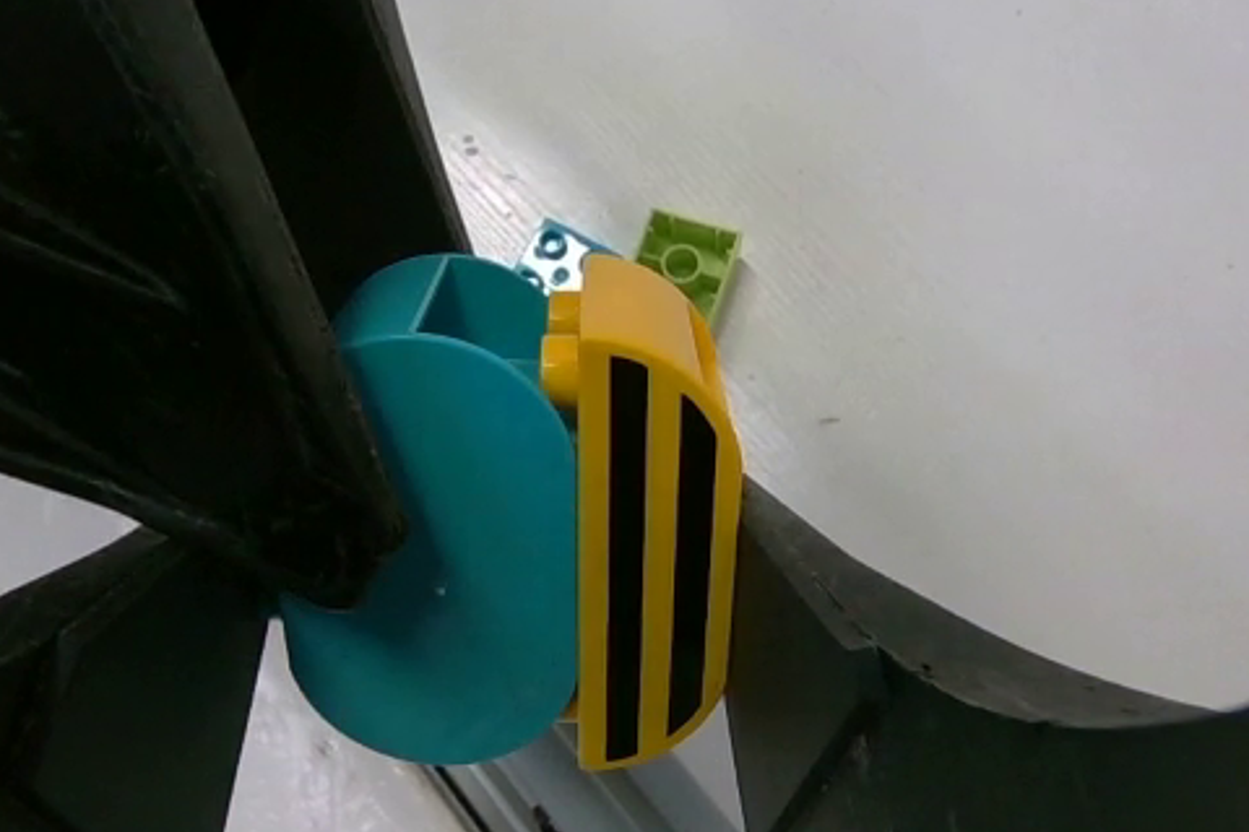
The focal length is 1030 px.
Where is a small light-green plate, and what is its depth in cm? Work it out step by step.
Location: (688, 256)
Edge pixels: (639, 251), (731, 279)
Span in the image = sqrt((731 - 639)^2 + (279 - 251)^2) = 96 px
Actual span: about 3.3 cm
Depth = focal length * actual span / span in the image = 1030 * 3.3 / 96 = 35.4 cm
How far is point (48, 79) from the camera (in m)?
0.094
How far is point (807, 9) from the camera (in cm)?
37.0
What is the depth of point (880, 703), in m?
0.075
